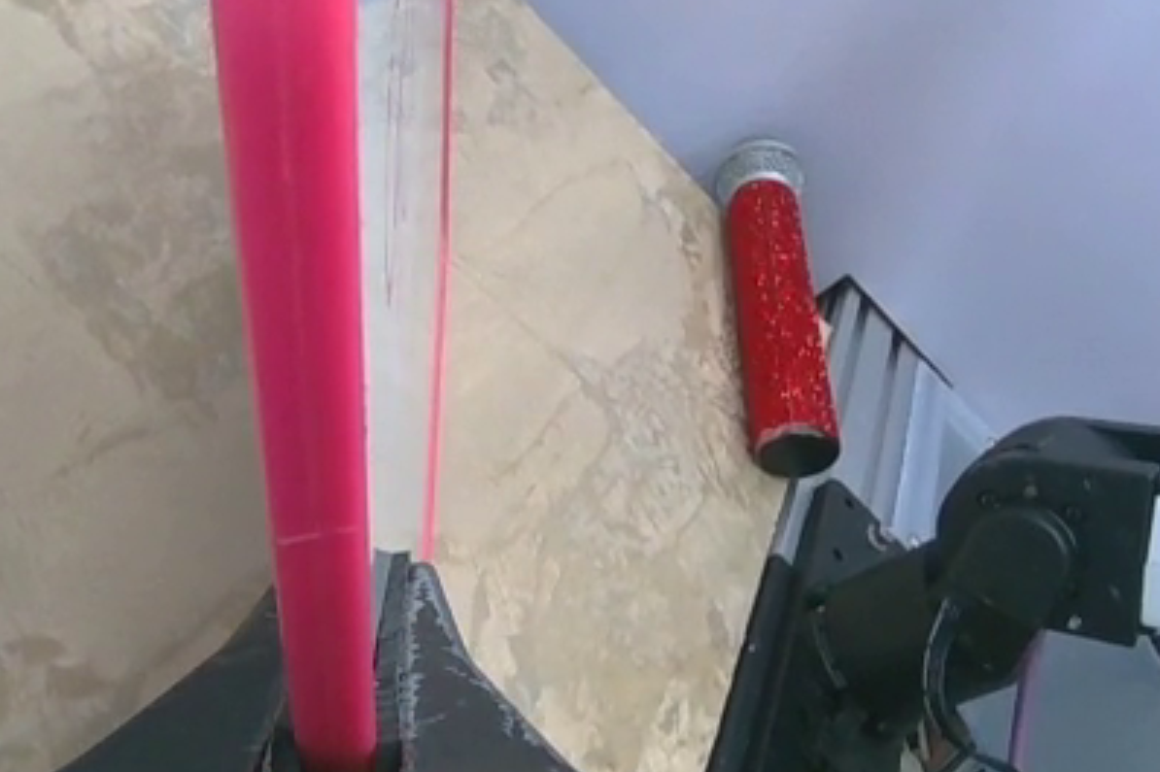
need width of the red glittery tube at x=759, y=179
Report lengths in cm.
3.8
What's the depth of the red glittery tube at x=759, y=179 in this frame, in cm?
64.8
